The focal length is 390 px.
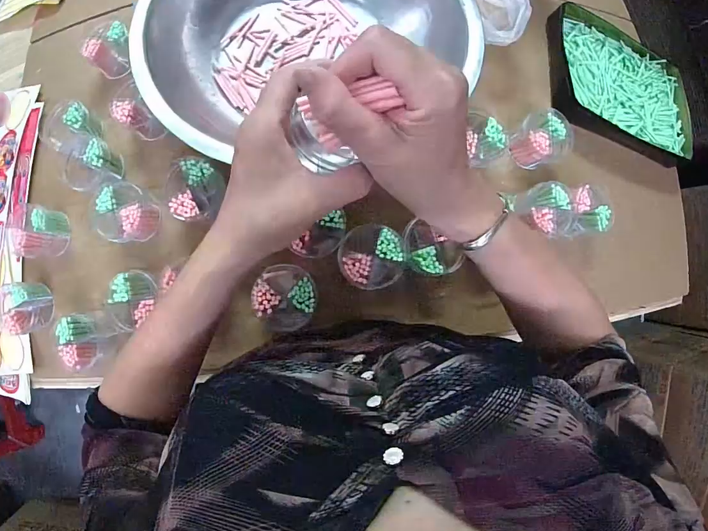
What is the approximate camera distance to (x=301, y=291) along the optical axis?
1.220 feet

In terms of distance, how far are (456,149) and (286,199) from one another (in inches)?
3.82

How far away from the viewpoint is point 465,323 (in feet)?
1.577

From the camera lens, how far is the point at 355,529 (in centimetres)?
15.3

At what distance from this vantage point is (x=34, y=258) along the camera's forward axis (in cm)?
38.8

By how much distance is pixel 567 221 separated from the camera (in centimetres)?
40.9

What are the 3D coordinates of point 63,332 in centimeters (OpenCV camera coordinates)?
(-31.8, 7.1, 34.0)

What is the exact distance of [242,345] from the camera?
0.413 m

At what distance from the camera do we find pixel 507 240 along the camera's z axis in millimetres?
245

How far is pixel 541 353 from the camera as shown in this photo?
288mm

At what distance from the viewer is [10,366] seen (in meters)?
0.382

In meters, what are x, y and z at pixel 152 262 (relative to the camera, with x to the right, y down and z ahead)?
(-0.231, -0.005, 0.410)

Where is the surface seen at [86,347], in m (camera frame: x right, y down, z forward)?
(-0.287, 0.086, 0.345)
